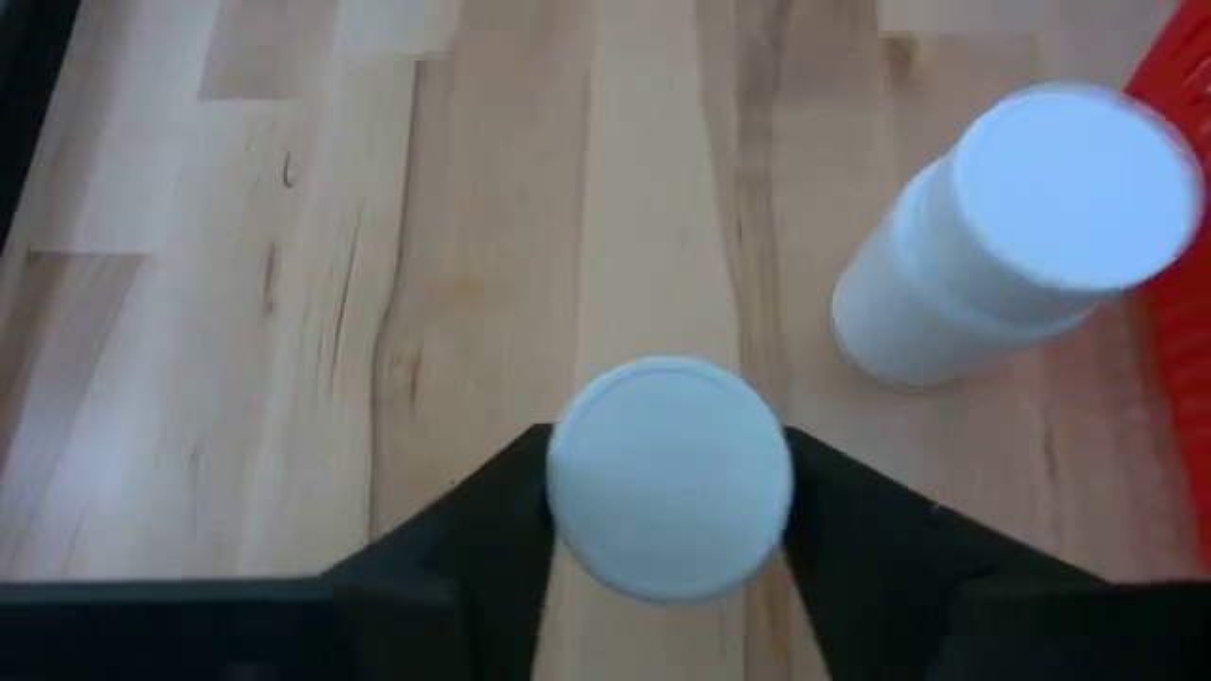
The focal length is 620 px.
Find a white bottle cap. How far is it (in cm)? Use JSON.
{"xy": [670, 481], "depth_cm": 8.8}
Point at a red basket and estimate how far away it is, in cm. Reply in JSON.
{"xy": [1170, 82], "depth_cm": 14.1}
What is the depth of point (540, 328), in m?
0.172
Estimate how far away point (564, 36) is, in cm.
19.4
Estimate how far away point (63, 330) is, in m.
0.184
